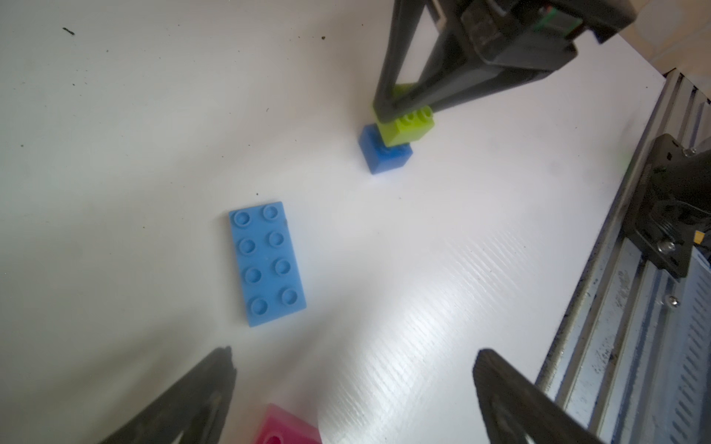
**From the wrist camera view, how far is the blue brick @ column 272, row 292 from the fingertips (millimeters)? Roughly is fine. Return JSON.**
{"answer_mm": 64}

